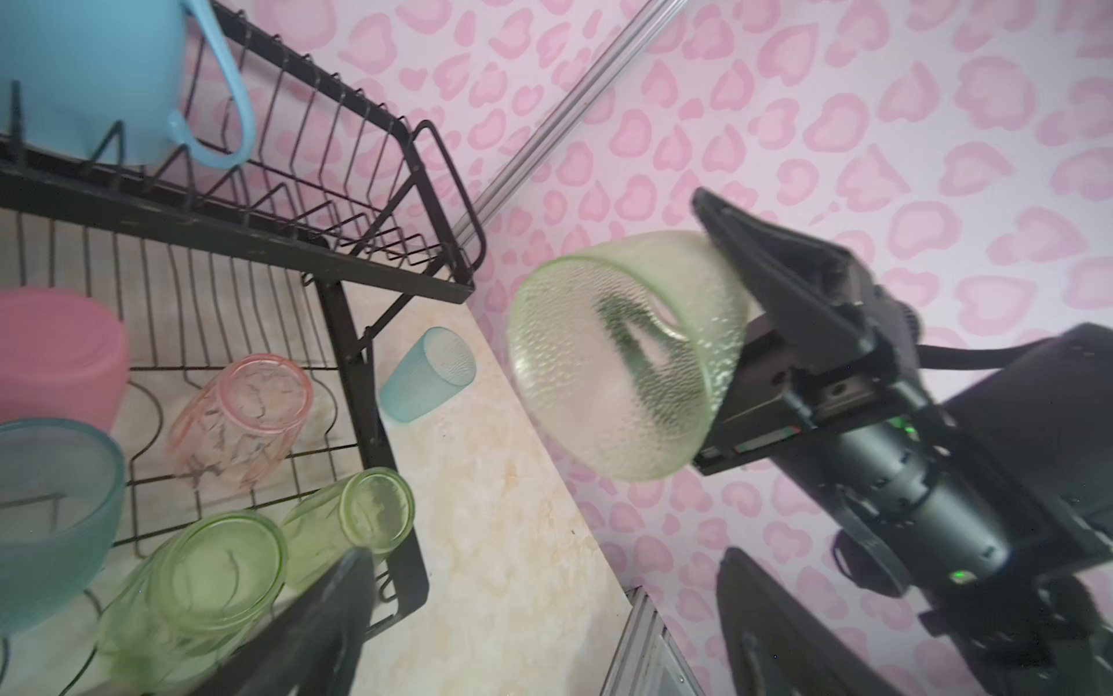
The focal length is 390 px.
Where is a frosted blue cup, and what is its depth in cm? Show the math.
Location: (435, 370)
Edges: (393, 418), (463, 340)
Size in pixels = sqrt((463 - 393)**2 + (418 - 340)**2) = 105 px
True size ~ 12.6 cm
Depth = focal length * true size / size in pixels = 390 * 12.6 / 105 = 46.8 cm
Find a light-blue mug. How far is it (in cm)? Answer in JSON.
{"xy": [94, 59], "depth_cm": 16.9}
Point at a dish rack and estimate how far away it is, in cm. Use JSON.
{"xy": [210, 238], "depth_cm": 18.5}
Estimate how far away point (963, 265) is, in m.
0.495
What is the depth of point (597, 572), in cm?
64.6
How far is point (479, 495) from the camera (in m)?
0.543
